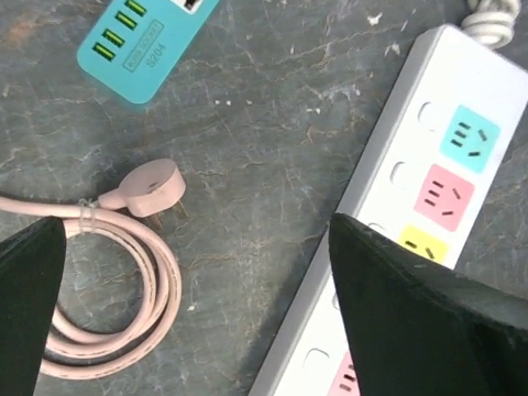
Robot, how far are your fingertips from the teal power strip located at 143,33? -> About 15.4 centimeters.
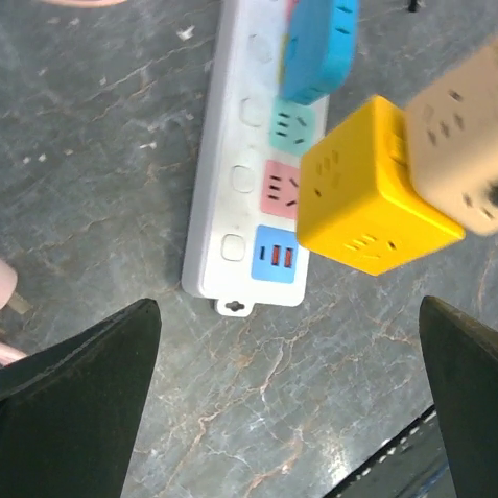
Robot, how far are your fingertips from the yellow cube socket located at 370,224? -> About 7.4 centimeters.
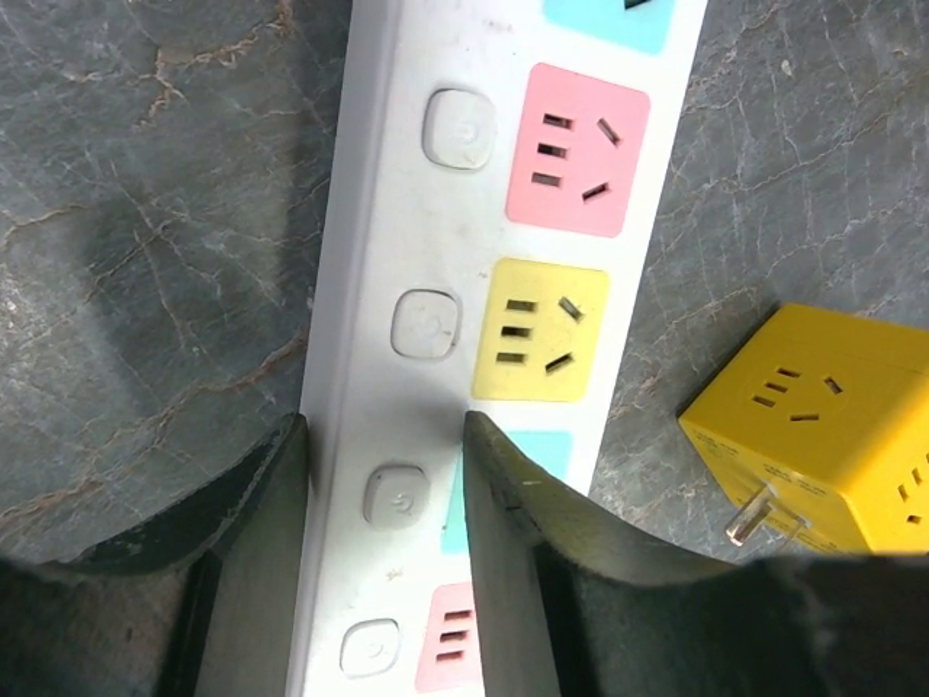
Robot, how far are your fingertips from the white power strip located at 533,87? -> About 8.2 centimeters.
